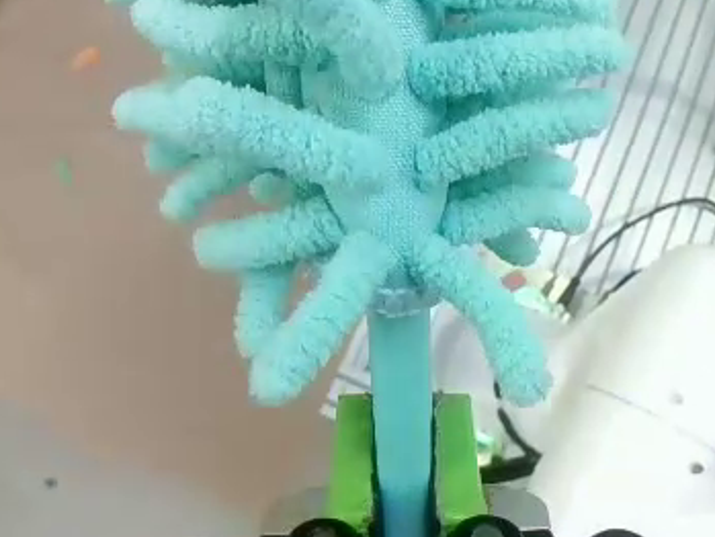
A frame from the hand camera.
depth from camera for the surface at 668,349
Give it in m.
The surface at 668,349 sits about 0.421 m away.

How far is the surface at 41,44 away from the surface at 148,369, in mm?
My estimate is 297 mm.

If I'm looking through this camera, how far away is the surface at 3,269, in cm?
Depth: 58.9 cm.

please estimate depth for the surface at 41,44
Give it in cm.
Roughly 59.3 cm.

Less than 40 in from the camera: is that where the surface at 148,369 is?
Yes

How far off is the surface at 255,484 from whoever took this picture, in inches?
24.4 in.

